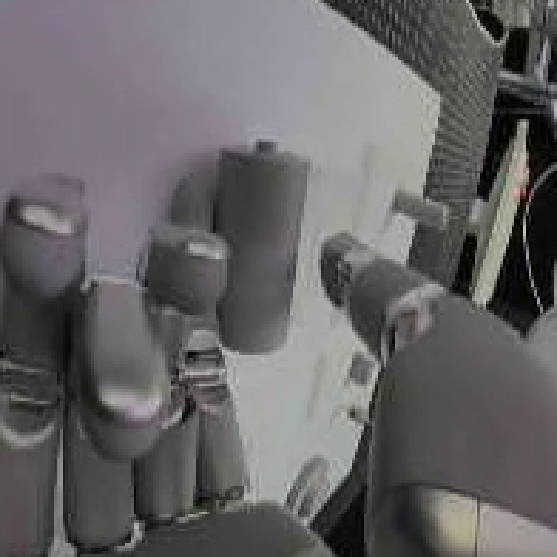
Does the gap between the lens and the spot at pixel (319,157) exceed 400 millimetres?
No.

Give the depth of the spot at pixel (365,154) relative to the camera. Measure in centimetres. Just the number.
23.7

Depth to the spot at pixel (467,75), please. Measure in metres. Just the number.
0.414

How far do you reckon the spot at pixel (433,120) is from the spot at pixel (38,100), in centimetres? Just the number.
34.1

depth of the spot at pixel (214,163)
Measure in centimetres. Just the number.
14.3

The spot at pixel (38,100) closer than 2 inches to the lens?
No.

